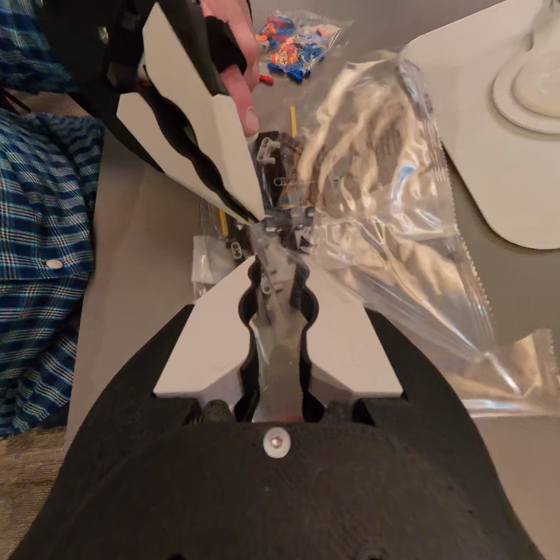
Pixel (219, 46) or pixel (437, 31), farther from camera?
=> pixel (437, 31)
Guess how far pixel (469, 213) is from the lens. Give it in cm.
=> 16.9 cm
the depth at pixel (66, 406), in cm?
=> 26.0 cm
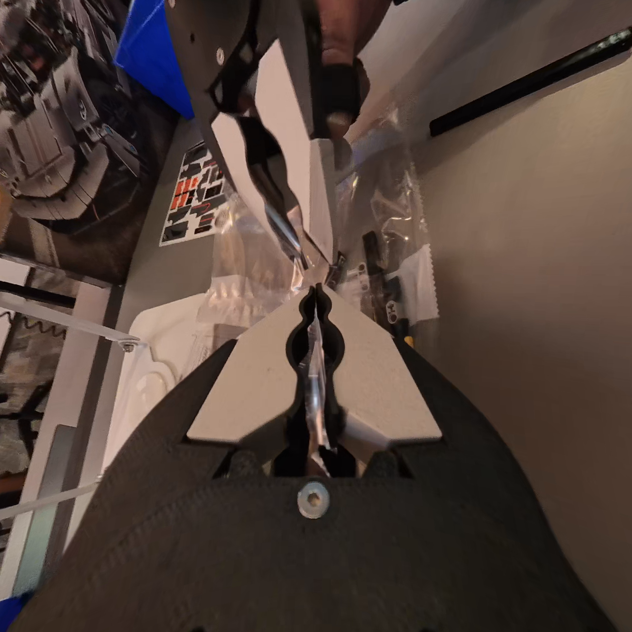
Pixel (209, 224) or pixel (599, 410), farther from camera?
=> pixel (209, 224)
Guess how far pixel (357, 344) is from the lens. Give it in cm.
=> 9.2 cm
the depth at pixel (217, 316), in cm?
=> 26.8 cm
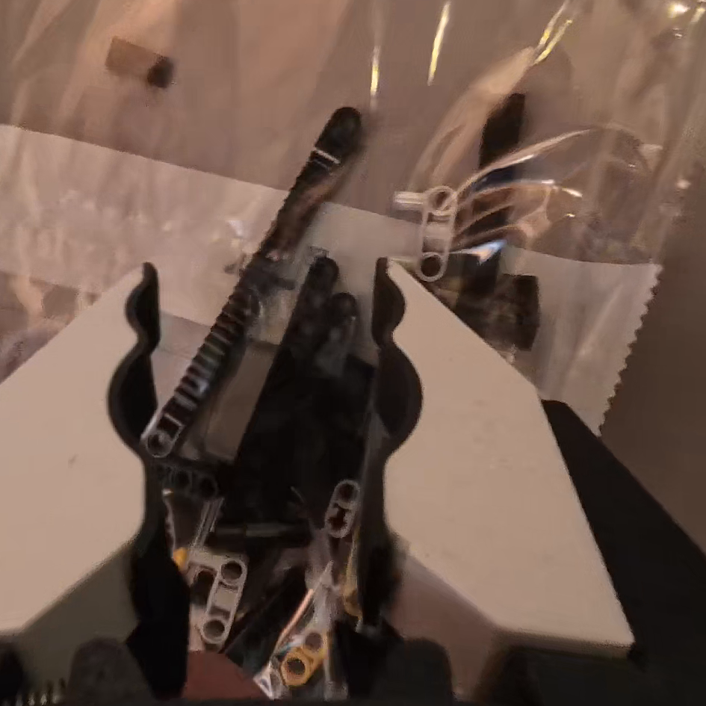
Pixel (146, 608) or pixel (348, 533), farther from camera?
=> pixel (348, 533)
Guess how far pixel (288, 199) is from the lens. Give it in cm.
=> 15.7 cm
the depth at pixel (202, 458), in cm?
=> 16.1 cm
